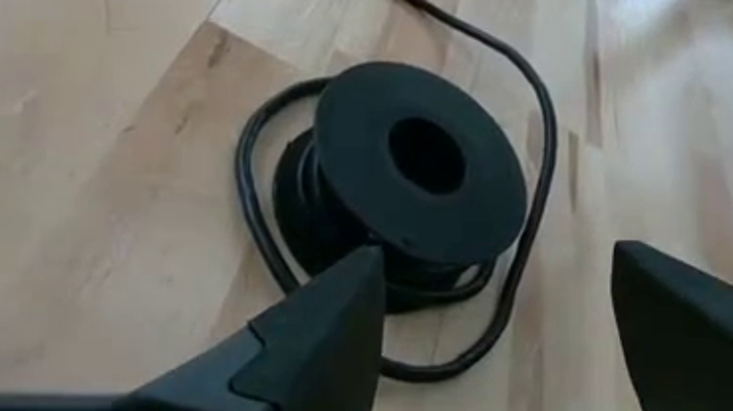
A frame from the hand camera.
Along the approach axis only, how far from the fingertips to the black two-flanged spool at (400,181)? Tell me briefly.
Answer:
Roughly 6.2 cm ahead of the tips.
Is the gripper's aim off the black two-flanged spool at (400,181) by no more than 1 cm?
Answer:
Nope.
